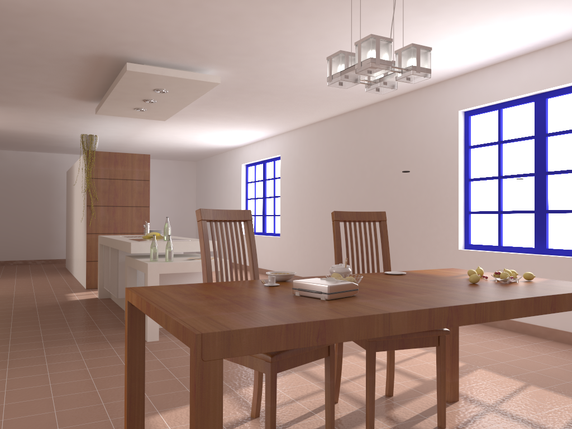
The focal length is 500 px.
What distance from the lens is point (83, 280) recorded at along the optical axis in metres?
7.42

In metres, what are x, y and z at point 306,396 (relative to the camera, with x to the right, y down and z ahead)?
(0.12, 1.04, 2.82)

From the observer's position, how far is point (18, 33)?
398 cm

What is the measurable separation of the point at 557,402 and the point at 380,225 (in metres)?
1.38

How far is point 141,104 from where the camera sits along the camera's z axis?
230 inches

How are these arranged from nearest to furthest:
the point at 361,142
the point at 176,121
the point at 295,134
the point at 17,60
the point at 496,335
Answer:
the point at 496,335
the point at 17,60
the point at 361,142
the point at 176,121
the point at 295,134

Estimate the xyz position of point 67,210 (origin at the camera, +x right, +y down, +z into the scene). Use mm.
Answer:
(-4471, -74, 10127)

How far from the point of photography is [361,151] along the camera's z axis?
6567mm

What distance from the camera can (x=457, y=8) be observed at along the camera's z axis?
11.4ft

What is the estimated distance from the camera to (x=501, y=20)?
145 inches

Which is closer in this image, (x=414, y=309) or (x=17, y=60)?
(x=414, y=309)

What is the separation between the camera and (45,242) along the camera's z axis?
11119 millimetres

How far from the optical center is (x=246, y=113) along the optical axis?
6.95 meters

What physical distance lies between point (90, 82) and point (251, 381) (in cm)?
388

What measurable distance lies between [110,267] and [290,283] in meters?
4.24

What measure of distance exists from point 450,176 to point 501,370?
238 centimetres

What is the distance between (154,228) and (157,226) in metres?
0.09

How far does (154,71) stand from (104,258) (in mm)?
2710

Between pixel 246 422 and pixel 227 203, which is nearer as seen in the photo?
pixel 246 422

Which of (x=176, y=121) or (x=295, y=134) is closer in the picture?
(x=176, y=121)

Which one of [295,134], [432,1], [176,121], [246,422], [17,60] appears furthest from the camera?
[295,134]

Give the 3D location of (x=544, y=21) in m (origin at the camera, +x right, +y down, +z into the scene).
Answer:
(1.93, -1.44, 3.70)

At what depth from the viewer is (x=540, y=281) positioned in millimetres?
2197
